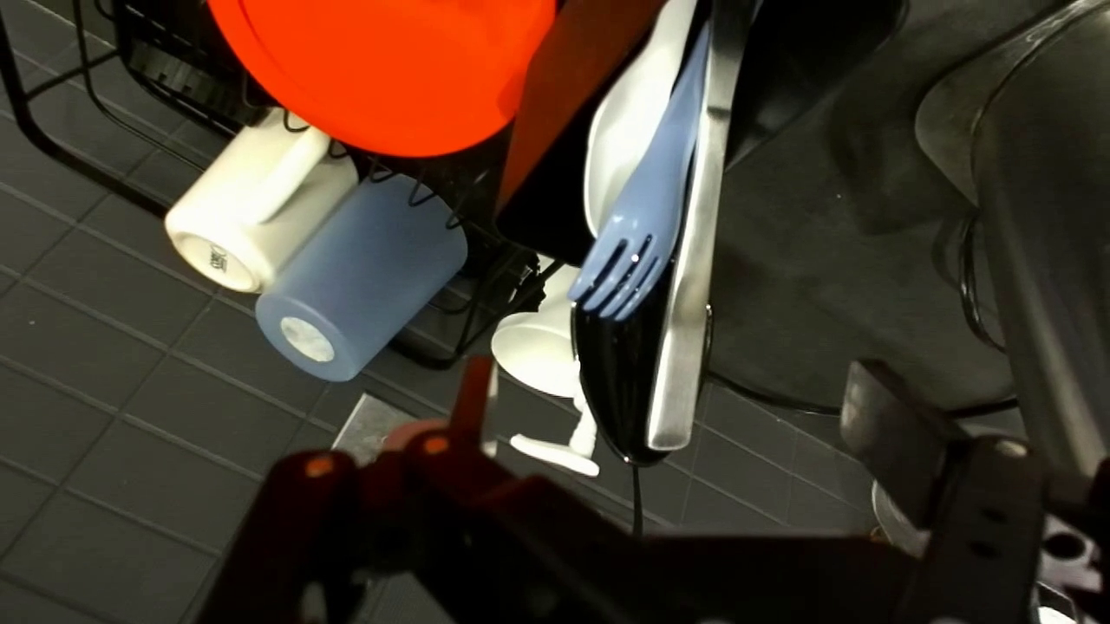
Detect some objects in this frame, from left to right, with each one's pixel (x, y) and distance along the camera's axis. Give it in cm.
- black dish rack: [176, 52]; 35.8 cm
- white mug: [271, 187]; 37.2 cm
- blue plastic cup: [379, 258]; 39.2 cm
- red plate: [406, 78]; 31.4 cm
- white spoon: [625, 122]; 19.3 cm
- blue plastic fork: [635, 246]; 19.5 cm
- silver knife: [680, 362]; 21.5 cm

